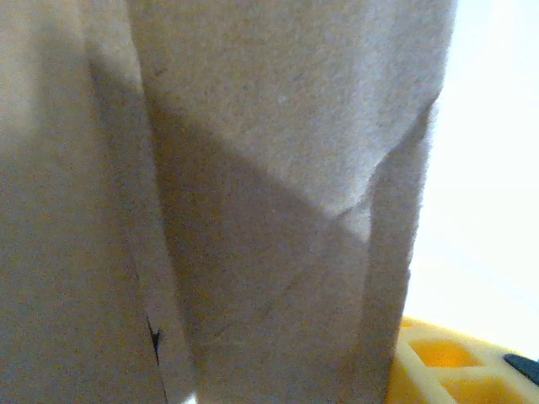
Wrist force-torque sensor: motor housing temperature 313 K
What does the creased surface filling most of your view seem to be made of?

Brown paper or cardboard.

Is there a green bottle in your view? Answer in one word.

No

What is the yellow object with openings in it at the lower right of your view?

It looks like part of your gripper, a yellow finger with a lattice of openings.

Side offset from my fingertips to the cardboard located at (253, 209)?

0.2 inches to the left.

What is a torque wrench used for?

A torque wrench is used to tighten a bolt or nut to a specific torque.

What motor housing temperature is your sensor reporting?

The motor housing temperature is reported as 313 K.

